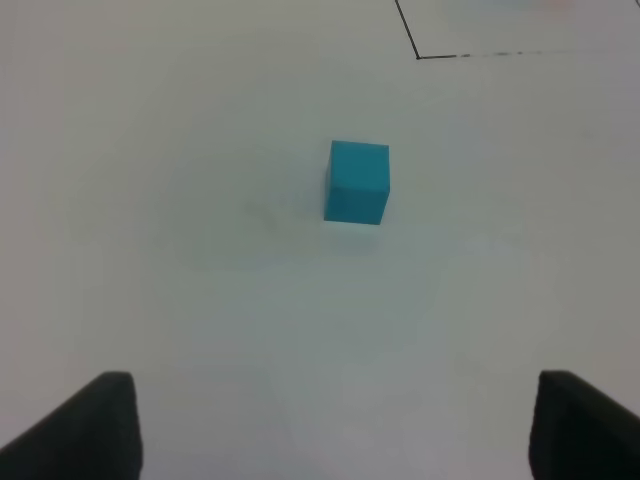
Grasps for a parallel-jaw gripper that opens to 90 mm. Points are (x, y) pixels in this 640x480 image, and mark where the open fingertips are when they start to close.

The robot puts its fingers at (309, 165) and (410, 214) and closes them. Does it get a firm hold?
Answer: Yes

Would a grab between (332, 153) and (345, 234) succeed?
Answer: Yes

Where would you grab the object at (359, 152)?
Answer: [[311, 190], [399, 194]]

